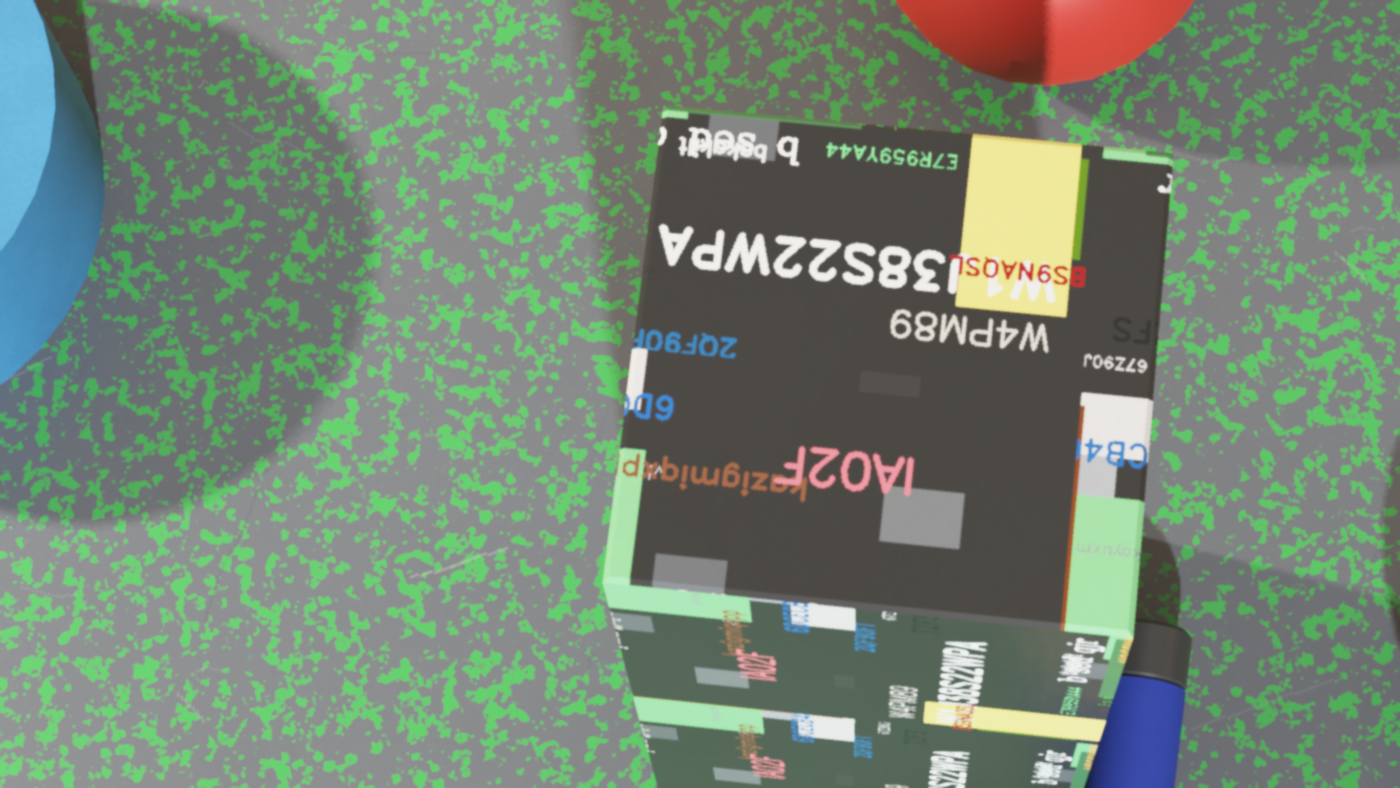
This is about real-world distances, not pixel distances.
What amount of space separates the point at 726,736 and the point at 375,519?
0.142 meters

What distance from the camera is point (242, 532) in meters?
0.709

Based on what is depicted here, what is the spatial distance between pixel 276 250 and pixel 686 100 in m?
0.088

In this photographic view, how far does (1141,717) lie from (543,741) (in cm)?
11.4

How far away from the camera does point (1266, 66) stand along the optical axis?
729 mm

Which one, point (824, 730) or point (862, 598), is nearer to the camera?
point (862, 598)

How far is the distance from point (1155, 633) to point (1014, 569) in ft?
0.629

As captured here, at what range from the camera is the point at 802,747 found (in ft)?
1.933

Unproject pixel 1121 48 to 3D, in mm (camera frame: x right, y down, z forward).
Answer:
(80, -66, 694)

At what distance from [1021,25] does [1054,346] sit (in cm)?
19.4

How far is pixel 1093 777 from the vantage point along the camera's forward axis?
67.5cm

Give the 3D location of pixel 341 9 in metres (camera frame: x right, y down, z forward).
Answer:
(-0.073, -0.078, 0.741)

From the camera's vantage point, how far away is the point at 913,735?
1.869ft

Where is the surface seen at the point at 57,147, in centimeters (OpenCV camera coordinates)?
(-12.2, -4.7, 68.9)

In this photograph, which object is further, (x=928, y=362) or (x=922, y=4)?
(x=922, y=4)

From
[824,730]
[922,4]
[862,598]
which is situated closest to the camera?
[862,598]

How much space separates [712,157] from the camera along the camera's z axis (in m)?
0.512

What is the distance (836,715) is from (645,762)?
0.447ft

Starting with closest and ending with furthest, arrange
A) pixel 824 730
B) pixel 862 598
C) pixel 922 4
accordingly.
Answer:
pixel 862 598 → pixel 824 730 → pixel 922 4

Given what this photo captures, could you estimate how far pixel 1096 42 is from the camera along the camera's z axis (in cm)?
68.9

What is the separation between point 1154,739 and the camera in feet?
2.210

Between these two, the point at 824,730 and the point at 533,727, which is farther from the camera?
the point at 533,727

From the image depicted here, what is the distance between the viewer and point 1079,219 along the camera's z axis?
19.98 inches
